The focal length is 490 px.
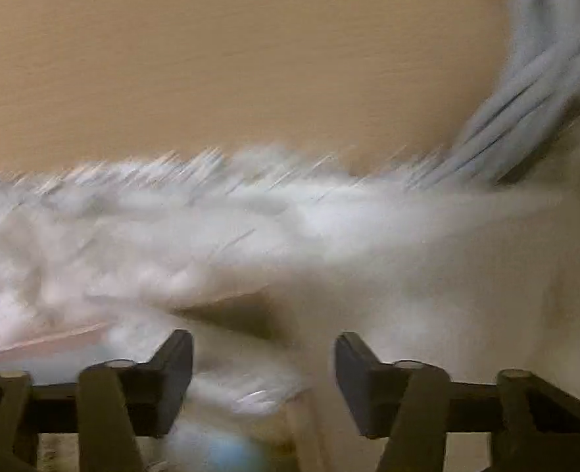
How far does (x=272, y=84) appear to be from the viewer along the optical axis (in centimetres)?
20.1

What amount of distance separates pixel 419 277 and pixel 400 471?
0.530ft

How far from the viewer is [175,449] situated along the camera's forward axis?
212 mm

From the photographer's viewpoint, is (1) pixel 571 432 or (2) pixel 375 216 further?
(2) pixel 375 216

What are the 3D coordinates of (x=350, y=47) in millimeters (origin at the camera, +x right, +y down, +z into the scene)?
(25, -76, 186)

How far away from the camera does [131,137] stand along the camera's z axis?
22.1cm

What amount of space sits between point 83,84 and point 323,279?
145 mm

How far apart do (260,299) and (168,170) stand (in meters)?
0.084

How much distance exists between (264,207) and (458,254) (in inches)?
3.76

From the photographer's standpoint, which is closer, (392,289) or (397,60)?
(397,60)

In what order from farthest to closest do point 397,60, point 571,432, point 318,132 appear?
point 318,132, point 397,60, point 571,432

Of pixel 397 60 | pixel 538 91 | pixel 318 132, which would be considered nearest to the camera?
pixel 538 91

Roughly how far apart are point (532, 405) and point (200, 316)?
0.147 m

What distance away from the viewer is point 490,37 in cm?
18.1

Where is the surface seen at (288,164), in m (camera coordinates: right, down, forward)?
(-0.001, -0.035, 0.238)

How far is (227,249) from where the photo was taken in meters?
0.228

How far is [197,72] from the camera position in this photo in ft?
0.635

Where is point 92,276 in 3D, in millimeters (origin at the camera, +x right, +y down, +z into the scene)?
(-93, 19, 216)

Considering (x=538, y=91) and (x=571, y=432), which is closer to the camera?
(x=571, y=432)

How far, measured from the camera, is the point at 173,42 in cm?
18.0

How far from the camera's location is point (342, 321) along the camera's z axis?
235 mm

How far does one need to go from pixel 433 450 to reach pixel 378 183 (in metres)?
0.182

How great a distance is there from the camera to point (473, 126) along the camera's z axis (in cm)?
20.1
